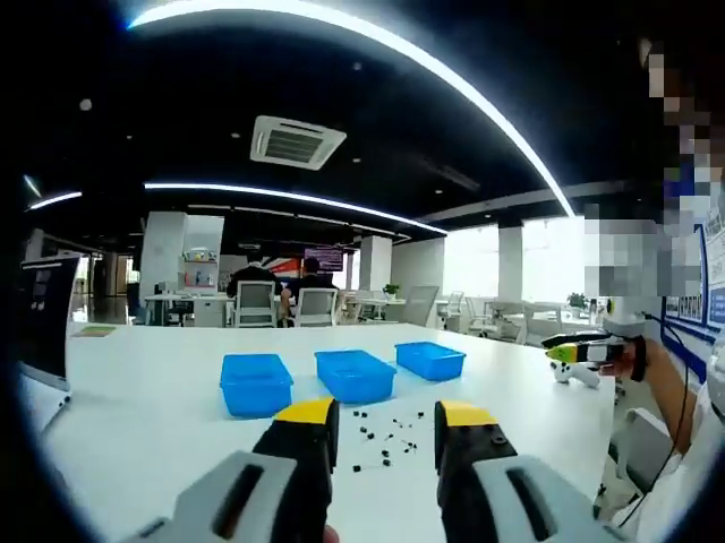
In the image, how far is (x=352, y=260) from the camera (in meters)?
5.337

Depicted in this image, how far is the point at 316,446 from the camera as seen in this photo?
71 mm

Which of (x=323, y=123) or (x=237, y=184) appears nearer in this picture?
(x=323, y=123)

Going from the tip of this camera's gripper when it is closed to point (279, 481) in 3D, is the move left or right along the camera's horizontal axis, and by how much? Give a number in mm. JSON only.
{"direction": "left", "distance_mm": 26}

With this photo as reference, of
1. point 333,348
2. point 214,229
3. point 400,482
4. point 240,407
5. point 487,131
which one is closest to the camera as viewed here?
point 400,482

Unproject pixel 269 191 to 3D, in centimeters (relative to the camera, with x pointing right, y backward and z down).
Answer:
(-179.4, -335.8, -164.1)

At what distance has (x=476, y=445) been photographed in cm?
6.3

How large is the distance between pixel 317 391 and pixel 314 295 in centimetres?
217.4

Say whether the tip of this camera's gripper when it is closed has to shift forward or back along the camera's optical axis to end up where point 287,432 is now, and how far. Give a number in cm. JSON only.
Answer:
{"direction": "back", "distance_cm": 4.8}

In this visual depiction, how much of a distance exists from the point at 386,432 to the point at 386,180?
3639 mm

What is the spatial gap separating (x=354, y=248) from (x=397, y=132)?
10.899 ft

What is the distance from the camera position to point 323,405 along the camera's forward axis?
10.0cm

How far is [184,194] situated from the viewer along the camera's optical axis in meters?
3.073

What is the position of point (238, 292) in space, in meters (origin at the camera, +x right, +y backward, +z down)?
(-1.535, -2.293, 0.000)

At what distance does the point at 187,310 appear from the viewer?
217.9 centimetres

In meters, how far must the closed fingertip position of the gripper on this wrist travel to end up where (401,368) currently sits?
0.516

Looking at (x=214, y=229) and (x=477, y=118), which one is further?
(x=214, y=229)

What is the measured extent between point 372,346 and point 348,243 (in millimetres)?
4721

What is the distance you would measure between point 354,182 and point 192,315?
3.037 m

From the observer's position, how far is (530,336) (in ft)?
6.127

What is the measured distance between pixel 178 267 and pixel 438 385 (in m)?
4.111

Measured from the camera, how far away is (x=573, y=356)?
0.254 m

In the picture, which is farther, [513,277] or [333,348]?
[513,277]

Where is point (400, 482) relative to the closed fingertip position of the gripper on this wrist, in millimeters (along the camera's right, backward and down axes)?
(26, -75, 156)

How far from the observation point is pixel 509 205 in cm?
362.5

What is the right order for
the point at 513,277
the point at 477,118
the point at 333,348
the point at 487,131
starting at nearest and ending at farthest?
the point at 333,348 < the point at 477,118 < the point at 487,131 < the point at 513,277

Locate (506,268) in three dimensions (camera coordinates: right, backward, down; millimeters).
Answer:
(2521, -4247, -470)
